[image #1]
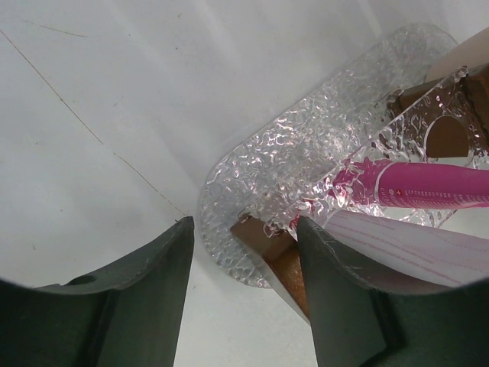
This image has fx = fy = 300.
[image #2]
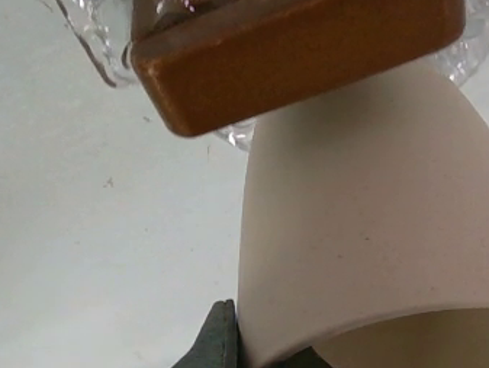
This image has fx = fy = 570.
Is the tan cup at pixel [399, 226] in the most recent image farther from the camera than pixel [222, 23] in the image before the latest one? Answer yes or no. no
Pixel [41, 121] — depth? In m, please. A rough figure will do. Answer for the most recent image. 0.20 m
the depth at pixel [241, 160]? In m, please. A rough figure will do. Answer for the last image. 0.22 m
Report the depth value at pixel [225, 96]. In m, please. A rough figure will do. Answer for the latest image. 0.11 m
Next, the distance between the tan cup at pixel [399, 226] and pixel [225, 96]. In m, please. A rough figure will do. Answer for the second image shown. 0.04 m
